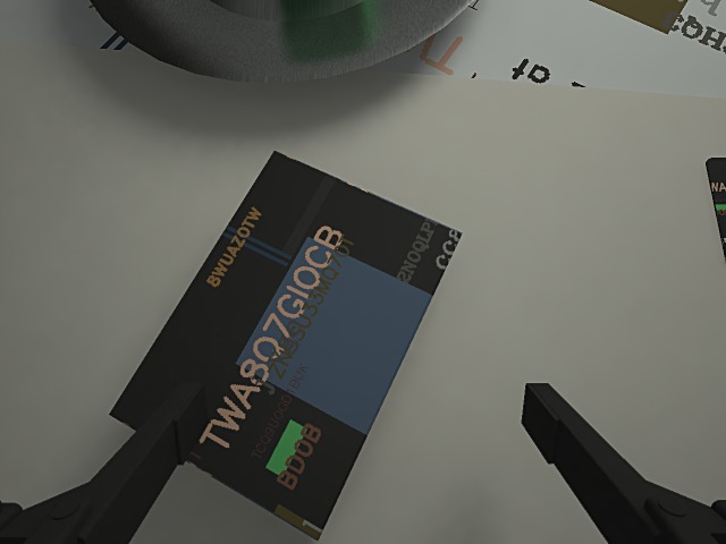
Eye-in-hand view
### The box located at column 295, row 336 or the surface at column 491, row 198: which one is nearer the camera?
the box located at column 295, row 336

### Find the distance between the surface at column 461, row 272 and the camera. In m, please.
0.171 meters

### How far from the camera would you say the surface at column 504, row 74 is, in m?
0.199 meters

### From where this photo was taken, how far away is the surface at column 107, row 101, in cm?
20.3 centimeters

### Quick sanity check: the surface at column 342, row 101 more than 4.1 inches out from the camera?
yes

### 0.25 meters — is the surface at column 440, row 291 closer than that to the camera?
yes

